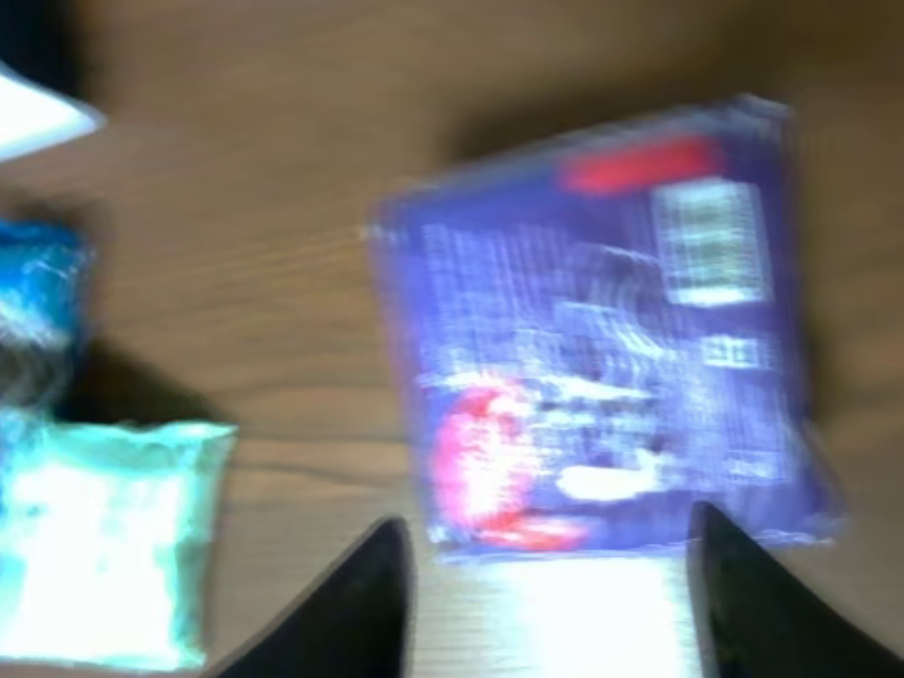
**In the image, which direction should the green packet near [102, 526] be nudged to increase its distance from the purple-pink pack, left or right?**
Left.

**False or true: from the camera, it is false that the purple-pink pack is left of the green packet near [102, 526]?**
True.

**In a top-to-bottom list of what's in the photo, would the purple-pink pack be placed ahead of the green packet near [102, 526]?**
Yes.

